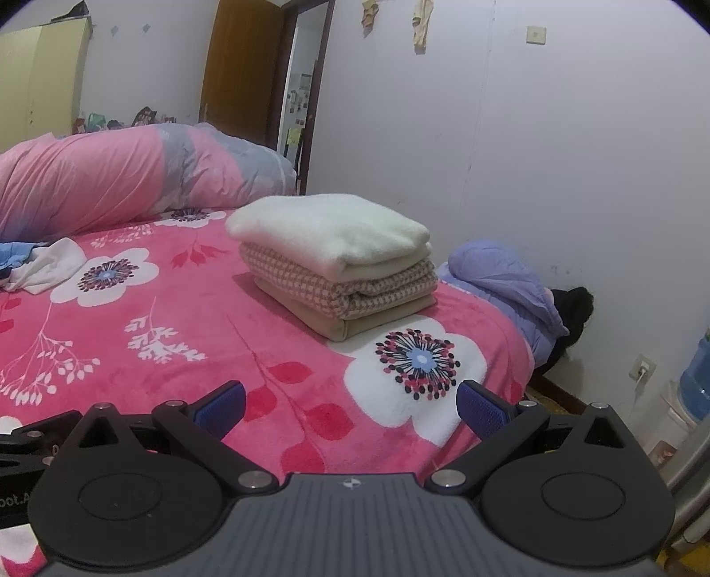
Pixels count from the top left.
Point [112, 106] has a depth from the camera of 1604 millimetres.
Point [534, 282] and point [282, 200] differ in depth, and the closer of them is point [282, 200].
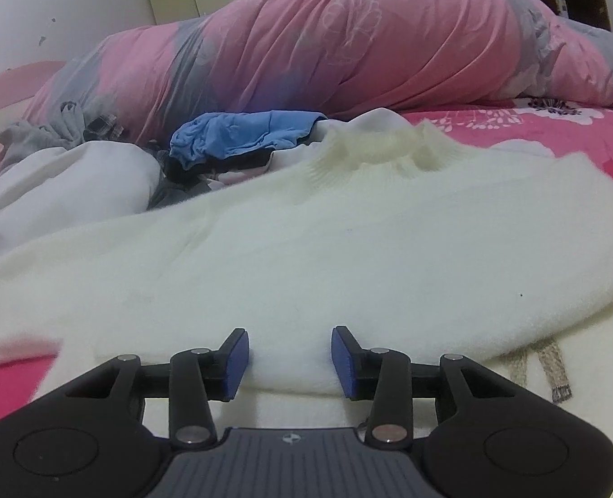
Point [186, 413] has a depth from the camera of 62 millimetres.
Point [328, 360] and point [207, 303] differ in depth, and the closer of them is point [328, 360].
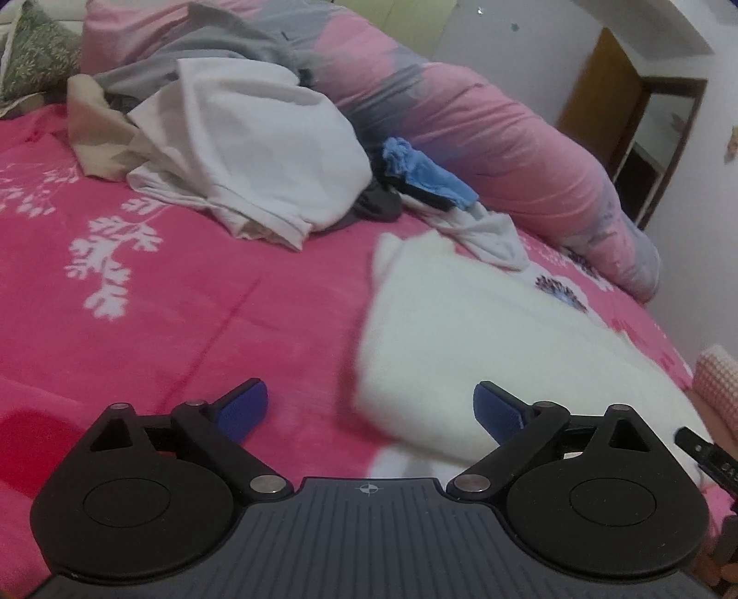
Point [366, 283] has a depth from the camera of 306 millimetres.
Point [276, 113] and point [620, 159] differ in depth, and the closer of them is point [276, 113].
